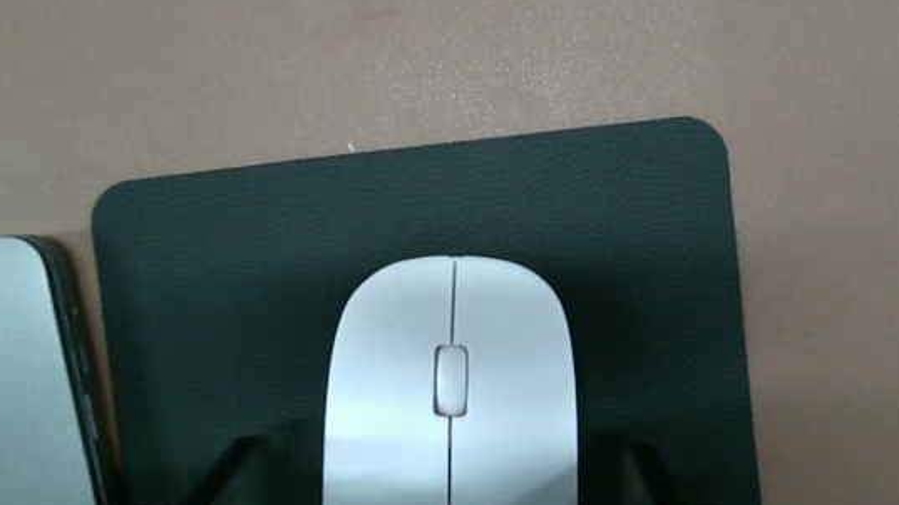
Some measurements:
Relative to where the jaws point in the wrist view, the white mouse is 1.2 cm up.
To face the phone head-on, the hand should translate 9.9 cm left and 0.3 cm down.
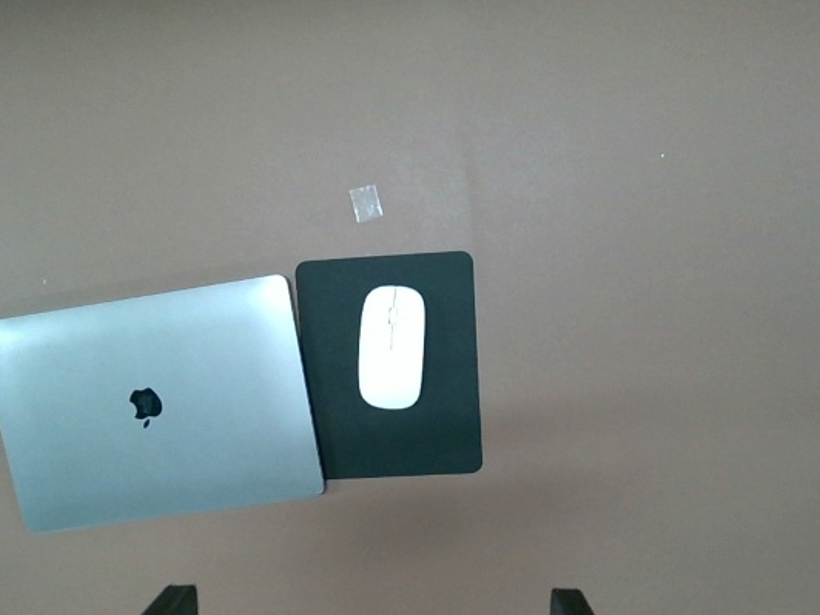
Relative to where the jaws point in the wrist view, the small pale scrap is 18.8 cm up.
